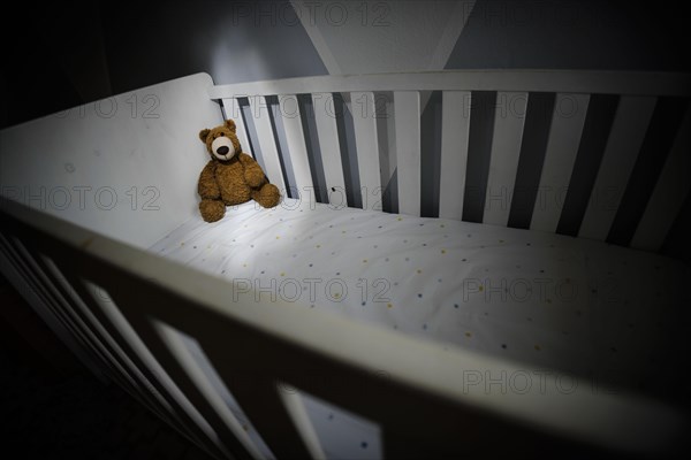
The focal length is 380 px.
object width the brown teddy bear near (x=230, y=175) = 22.0 centimetres
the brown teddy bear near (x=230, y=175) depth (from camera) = 103.5 centimetres
